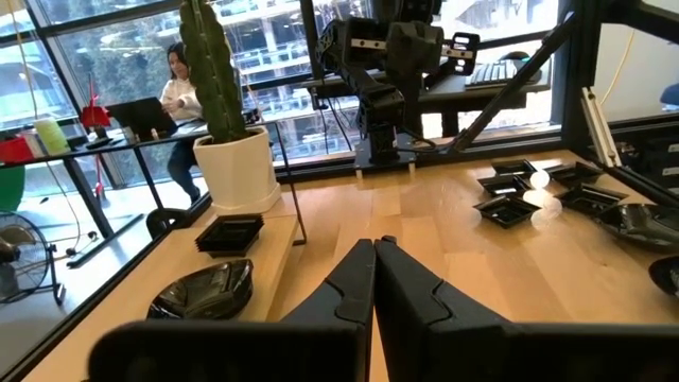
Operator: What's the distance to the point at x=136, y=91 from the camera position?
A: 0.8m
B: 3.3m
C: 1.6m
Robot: B
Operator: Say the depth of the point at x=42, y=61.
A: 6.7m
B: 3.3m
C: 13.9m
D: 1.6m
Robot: B
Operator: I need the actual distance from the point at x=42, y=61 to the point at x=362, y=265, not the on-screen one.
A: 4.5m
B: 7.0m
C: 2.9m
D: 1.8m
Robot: A
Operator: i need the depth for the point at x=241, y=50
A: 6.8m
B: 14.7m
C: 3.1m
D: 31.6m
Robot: C
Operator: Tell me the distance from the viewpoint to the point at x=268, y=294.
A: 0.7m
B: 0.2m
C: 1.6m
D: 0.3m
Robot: D
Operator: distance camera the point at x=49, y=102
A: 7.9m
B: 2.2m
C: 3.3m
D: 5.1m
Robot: C
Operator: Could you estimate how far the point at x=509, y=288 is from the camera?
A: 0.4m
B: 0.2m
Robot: A
